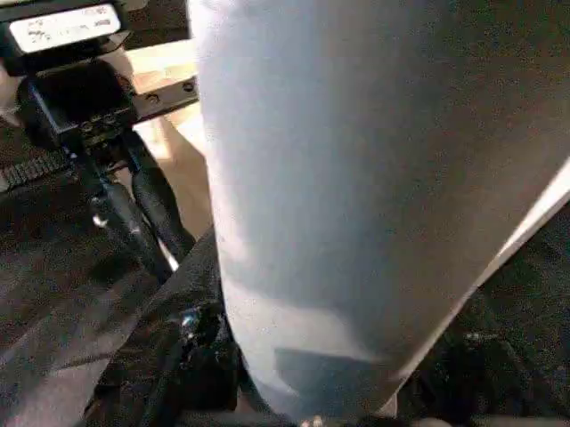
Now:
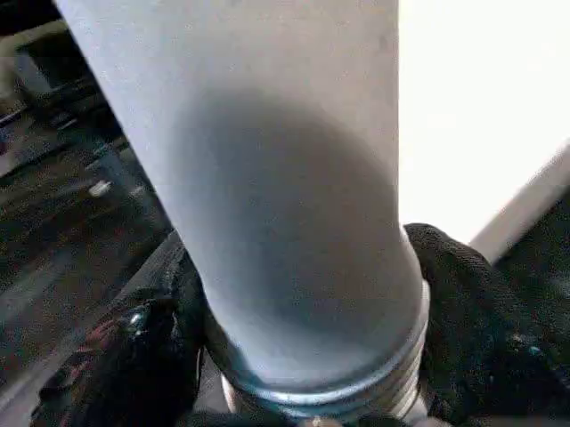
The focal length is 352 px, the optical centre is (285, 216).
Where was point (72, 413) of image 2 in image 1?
on the gripper
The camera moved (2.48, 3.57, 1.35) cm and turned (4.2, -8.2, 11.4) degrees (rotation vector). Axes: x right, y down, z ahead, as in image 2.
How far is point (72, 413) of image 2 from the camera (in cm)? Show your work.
Same point in image 1: it moves with the camera, so can't triangulate
Depth by eye ≈ 5.4 cm
